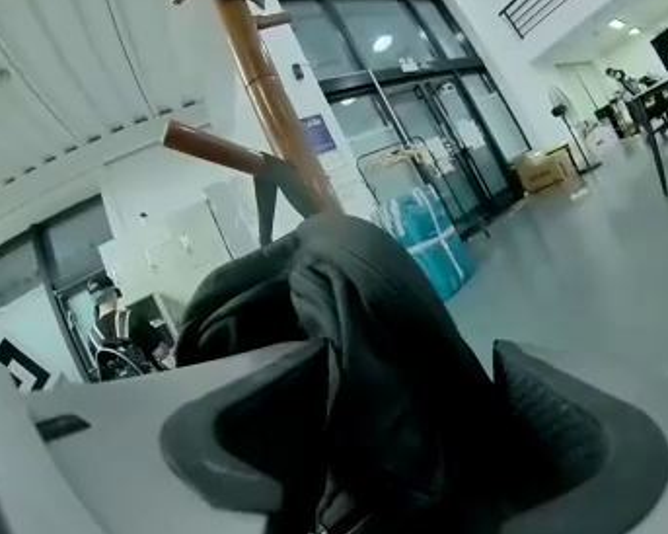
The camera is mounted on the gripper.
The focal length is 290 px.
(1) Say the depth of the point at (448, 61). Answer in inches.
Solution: Around 146.7 in
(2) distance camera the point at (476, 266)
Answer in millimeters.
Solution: Around 2498 mm
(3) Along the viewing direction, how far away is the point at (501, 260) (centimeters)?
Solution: Around 223.5 cm
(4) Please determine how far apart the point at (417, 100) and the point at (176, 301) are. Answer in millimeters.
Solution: Around 3785 mm
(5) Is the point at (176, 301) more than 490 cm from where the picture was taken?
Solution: No
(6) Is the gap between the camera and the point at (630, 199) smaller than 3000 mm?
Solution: Yes
